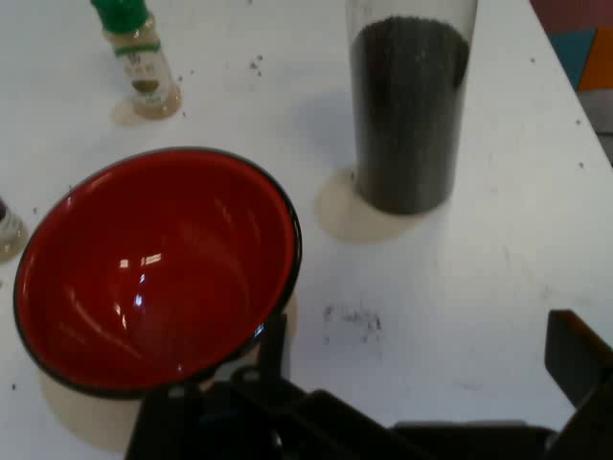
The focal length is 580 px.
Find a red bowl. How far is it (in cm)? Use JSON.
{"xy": [145, 278], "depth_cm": 36.9}
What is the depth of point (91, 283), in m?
0.351
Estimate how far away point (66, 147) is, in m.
0.457
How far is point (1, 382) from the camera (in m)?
0.345
